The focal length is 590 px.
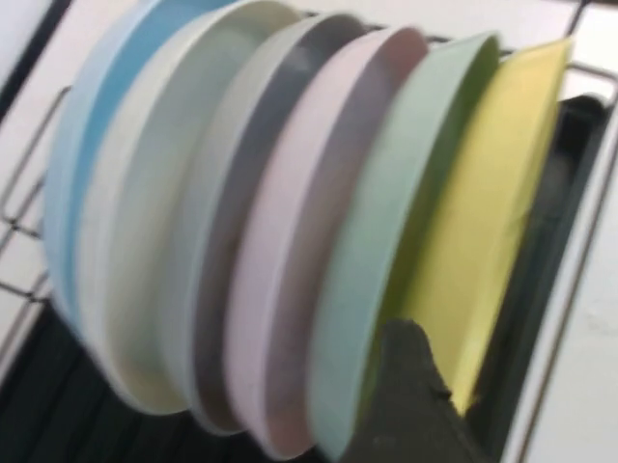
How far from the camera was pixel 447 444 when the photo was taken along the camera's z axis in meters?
0.069

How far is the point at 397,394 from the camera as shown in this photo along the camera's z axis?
83 mm

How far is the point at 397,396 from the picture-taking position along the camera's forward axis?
0.268 ft

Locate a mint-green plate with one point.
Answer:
(385, 242)
